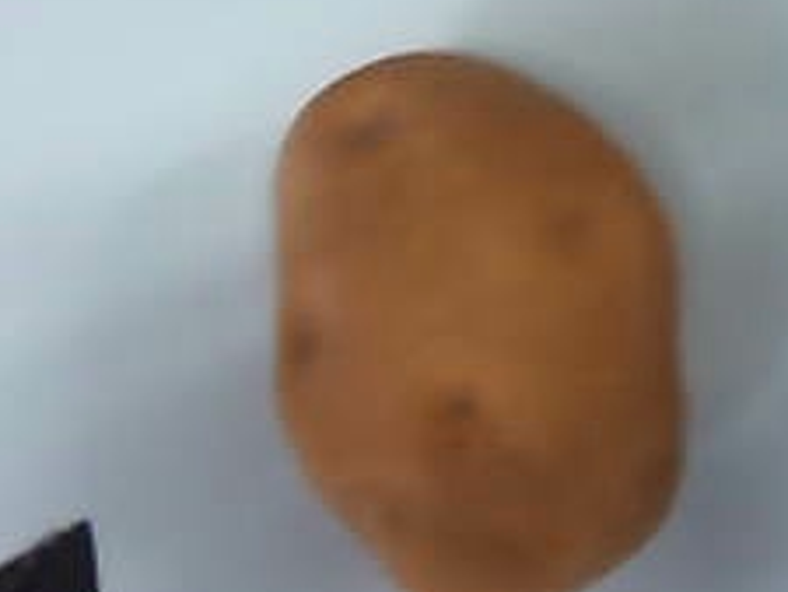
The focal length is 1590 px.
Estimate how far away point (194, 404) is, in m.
0.282
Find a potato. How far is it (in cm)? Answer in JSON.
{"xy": [478, 327], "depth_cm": 21.7}
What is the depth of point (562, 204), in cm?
22.5
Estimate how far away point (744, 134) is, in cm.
28.6
